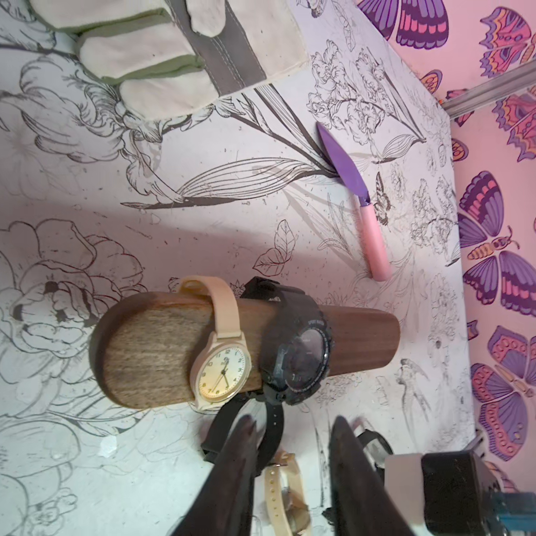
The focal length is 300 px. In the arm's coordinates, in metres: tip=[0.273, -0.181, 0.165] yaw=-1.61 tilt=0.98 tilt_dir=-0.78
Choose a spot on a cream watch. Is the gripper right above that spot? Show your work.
Cream watch: at (222, 372)
Going straight down, the gripper lands at: (193, 397)
Gap right in the picture ~ 0.014 m
Gap up in the picture ~ 0.010 m
Picture right, in the arm's axes = (cos(yaw), sin(yaw)) = (cos(-1.61), sin(-1.61)) = (-0.039, -0.999)
Picture up, in the arm's axes = (-sin(yaw), cos(yaw)) = (0.999, -0.039)
Move = gap right * picture right + gap up * picture up = 0.014 * (-0.039, -0.999) + 0.010 * (0.999, -0.039) = (0.009, -0.014) m
Goal = tip + move = (0.273, -0.181) + (0.009, -0.014) = (0.282, -0.195) m
Distance to move = sqrt(0.009**2 + (-0.014)**2) = 0.017 m
Lined up (within 0.02 m)? 0.017 < 0.02, so yes
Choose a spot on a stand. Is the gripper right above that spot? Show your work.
Stand: at (150, 353)
Going straight down, the gripper lands at: (193, 397)
Gap right in the picture ~ -0.021 m
Gap up in the picture ~ 0.019 m
Picture right, in the arm's axes = (cos(yaw), sin(yaw)) = (cos(-1.61), sin(-1.61)) = (-0.039, -0.999)
Picture up, in the arm's axes = (-sin(yaw), cos(yaw)) = (0.999, -0.039)
Move = gap right * picture right + gap up * picture up = -0.021 * (-0.039, -0.999) + 0.019 * (0.999, -0.039) = (0.020, 0.020) m
Goal = tip + move = (0.273, -0.181) + (0.020, 0.020) = (0.293, -0.161) m
Distance to move = sqrt(0.020**2 + 0.020**2) = 0.028 m
Lined up (within 0.02 m)? 0.028 >= 0.02, so no
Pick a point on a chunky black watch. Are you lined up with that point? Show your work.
Chunky black watch: at (299, 362)
Going straight down, the gripper lands at: (193, 397)
Gap right in the picture ~ 0.060 m
Gap up in the picture ~ 0.010 m
Picture right, in the arm's axes = (cos(yaw), sin(yaw)) = (cos(-1.61), sin(-1.61)) = (-0.039, -0.999)
Picture up, in the arm's axes = (-sin(yaw), cos(yaw)) = (0.999, -0.039)
Move = gap right * picture right + gap up * picture up = 0.060 * (-0.039, -0.999) + 0.010 * (0.999, -0.039) = (0.008, -0.060) m
Goal = tip + move = (0.273, -0.181) + (0.008, -0.060) = (0.281, -0.241) m
Distance to move = sqrt(0.008**2 + (-0.060)**2) = 0.061 m
Lined up (within 0.02 m)? 0.061 >= 0.02, so no
